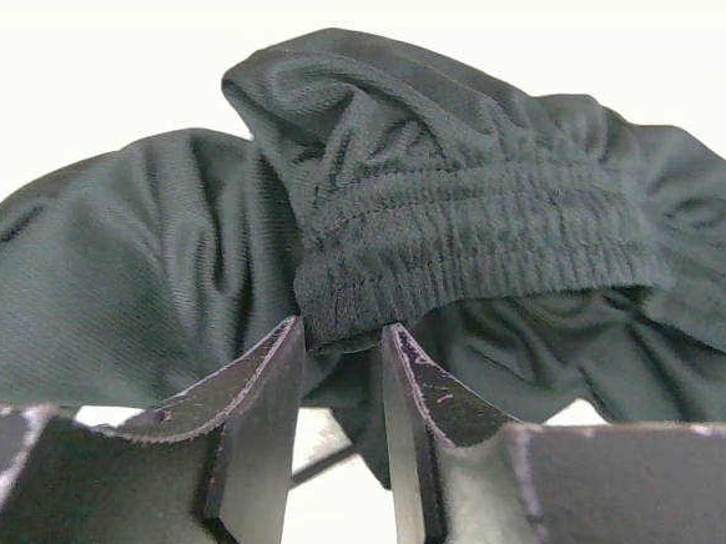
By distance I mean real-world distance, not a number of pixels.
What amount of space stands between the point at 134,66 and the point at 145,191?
66 mm

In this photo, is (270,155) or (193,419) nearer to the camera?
(193,419)

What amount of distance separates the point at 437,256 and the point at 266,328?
0.06 m

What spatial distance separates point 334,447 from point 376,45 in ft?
0.57

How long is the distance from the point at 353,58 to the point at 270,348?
105 millimetres

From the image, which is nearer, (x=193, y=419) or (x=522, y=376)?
(x=193, y=419)

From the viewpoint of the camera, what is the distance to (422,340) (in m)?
0.20

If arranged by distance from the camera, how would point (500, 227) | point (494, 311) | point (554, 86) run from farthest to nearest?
point (554, 86) > point (494, 311) > point (500, 227)

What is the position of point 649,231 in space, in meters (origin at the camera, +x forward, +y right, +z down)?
(0.169, 0.100, -0.014)

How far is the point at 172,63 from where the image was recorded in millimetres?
203

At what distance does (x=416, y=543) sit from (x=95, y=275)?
5.67 inches

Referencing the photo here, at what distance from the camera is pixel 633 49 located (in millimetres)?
259

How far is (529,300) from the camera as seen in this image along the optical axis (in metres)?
0.21

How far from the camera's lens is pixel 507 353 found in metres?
0.21

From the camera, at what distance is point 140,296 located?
0.556 feet

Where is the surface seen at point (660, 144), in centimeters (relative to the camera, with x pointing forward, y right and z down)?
(22.0, 13.5, -5.8)

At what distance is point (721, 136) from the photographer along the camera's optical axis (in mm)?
278

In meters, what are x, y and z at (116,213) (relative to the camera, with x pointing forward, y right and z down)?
(0.168, -0.085, -0.020)

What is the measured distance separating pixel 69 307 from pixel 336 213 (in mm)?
95

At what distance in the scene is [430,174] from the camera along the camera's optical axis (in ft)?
0.51

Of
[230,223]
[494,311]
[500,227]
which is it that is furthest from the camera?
[494,311]

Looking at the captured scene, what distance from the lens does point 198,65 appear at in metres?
0.20

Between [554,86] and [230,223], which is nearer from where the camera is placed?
[230,223]
